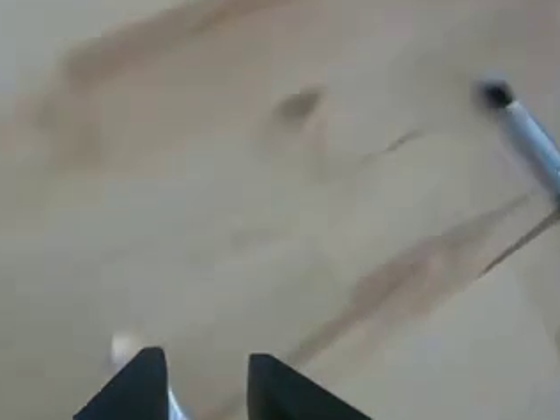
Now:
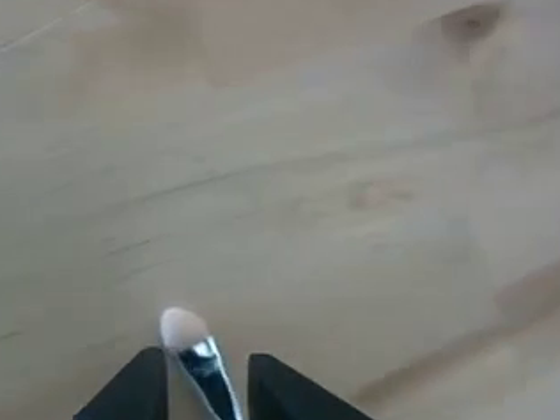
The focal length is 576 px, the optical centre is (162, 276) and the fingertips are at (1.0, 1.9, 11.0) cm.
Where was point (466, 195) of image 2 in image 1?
[312, 224]
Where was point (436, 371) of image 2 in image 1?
[313, 350]
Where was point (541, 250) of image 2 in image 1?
[373, 254]
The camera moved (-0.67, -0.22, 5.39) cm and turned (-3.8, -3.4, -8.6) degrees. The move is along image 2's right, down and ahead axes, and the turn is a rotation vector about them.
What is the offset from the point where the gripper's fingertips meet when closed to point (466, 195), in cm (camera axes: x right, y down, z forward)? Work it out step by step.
In image 1: (312, 224)
Lens distortion: small
Without the rotation = (312, 224) rotated by (3.8, 3.4, 8.6) degrees = (359, 210)
Parallax in x = 359 − 466 = -107 px
Pixels from centre = 359 − 162 = 197 px
Depth = (focal length × move right − pixels from centre × move ahead) ÷ parallax = (576 × (-0.67) − 197 × 5.39) ÷ (-107) = (-385.92 − 1061.83) ÷ (-107) = -1447.75 ÷ (-107) = 13.5 cm
Right of the camera = (x − centre x) × depth ÷ focal length = (466 − 162) × 13.5 ÷ 576 = 7.1 cm
Down from the camera = (y − centre y) × depth ÷ focal length = (195 − 276) × 13.5 ÷ 576 = -1.9 cm
Offset = (right, down, depth) − fingertips = (7.1, -1.9, 13.5) − (1.0, 1.9, 11.0) = (6.1, -3.8, 2.5) cm
Between the fingers? no
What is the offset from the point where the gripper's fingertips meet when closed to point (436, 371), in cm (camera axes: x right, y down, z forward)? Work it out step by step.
In image 1: (313, 350)
Lens distortion: small
Without the rotation = (313, 350) rotated by (3.8, 3.4, 8.6) degrees = (339, 337)
Parallax in x = 339 − 436 = -97 px
Pixels from centre = 339 − 162 = 177 px
Depth = (focal length × move right − pixels from centre × move ahead) ÷ parallax = (576 × (-0.67) − 177 × 5.39) ÷ (-97) = (-385.92 − 954.03) ÷ (-97) = -1339.95 ÷ (-97) = 13.8 cm
Right of the camera = (x − centre x) × depth ÷ focal length = (436 − 162) × 13.8 ÷ 576 = 6.6 cm
Down from the camera = (y − centre y) × depth ÷ focal length = (371 − 276) × 13.8 ÷ 576 = 2.3 cm
Offset = (right, down, depth) − fingertips = (6.6, 2.3, 13.8) − (1.0, 1.9, 11.0) = (5.6, 0.4, 2.8) cm
Between the fingers? no
